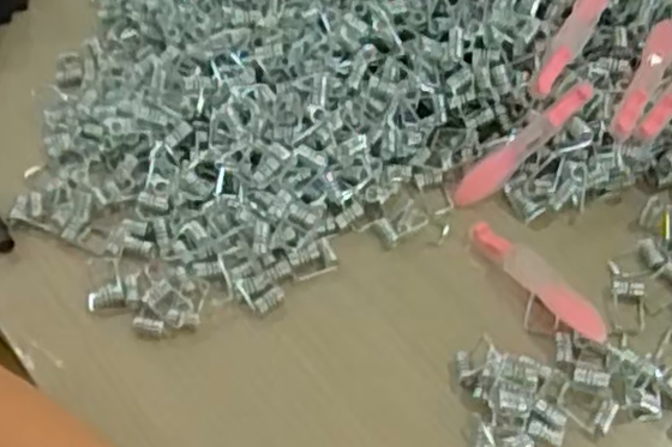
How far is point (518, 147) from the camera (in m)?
0.38
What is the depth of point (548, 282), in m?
0.35
